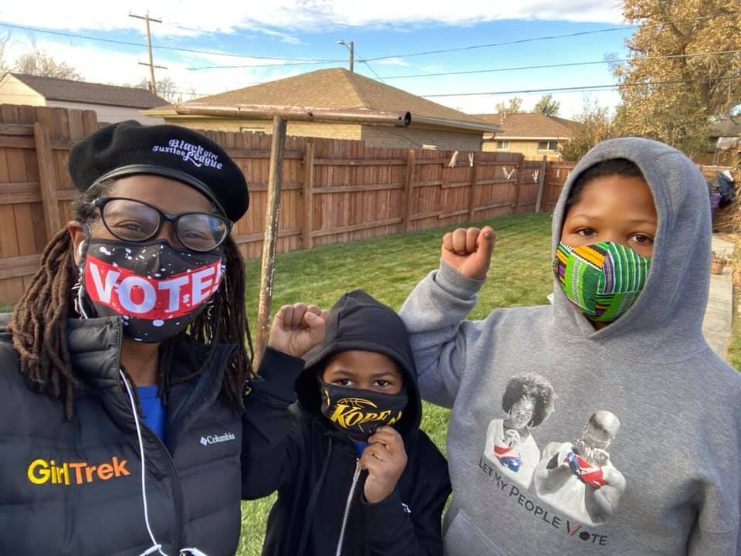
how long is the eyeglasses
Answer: 0.155 m.
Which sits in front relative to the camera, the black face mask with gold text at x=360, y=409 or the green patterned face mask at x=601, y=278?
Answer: The green patterned face mask.
